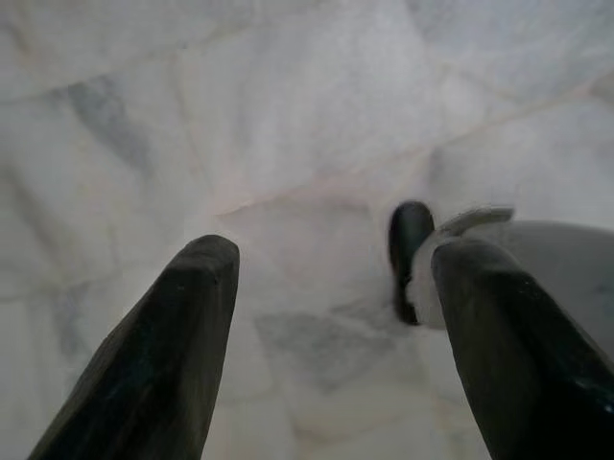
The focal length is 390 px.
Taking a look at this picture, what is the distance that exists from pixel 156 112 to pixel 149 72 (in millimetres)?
67

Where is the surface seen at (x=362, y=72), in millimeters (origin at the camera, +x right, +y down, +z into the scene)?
(83, -246, 597)

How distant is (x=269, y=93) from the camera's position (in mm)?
613

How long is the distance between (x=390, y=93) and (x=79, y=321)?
661 millimetres

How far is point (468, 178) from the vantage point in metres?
0.59

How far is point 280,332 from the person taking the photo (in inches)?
25.39

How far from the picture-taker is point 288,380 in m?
0.65

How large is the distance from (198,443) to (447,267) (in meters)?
0.07

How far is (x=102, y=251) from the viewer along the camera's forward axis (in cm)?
67.1

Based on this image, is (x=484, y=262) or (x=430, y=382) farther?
(x=430, y=382)

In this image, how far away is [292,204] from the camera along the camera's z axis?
2.048 feet

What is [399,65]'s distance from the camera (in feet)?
1.94

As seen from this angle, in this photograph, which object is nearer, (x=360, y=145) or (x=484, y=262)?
(x=484, y=262)

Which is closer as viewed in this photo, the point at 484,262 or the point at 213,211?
the point at 484,262

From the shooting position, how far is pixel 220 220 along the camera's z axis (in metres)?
0.64

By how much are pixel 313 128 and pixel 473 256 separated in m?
0.55

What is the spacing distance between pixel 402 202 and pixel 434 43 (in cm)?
24.6

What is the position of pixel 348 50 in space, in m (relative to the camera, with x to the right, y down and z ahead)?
(0.062, -0.280, 0.597)

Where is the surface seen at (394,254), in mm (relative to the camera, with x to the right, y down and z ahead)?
(136, 37, 613)

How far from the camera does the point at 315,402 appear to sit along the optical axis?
0.65 meters

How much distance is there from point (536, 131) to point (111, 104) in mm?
680
